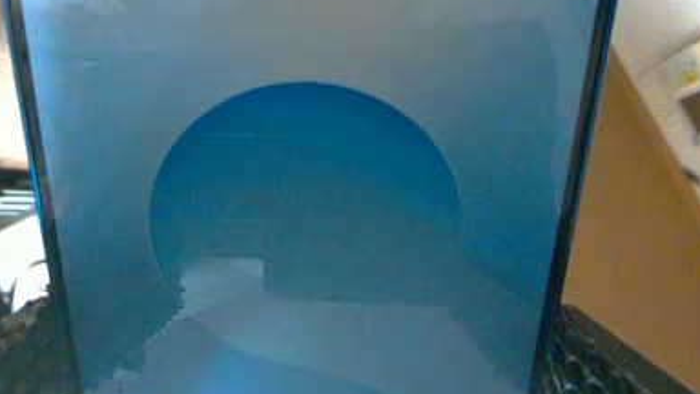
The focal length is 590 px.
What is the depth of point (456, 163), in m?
0.081
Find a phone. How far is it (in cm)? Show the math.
Location: (310, 17)
Opposite edges: (29, 146), (585, 151)
Span in pixels = √((585 - 29)² + (151 - 146)²) = 556 px
Real span ≈ 7.6 cm
Depth = focal length · real span / span in pixels = 590 · 7.6 / 556 = 8.1 cm
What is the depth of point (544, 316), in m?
0.089
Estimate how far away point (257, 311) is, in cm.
8.9
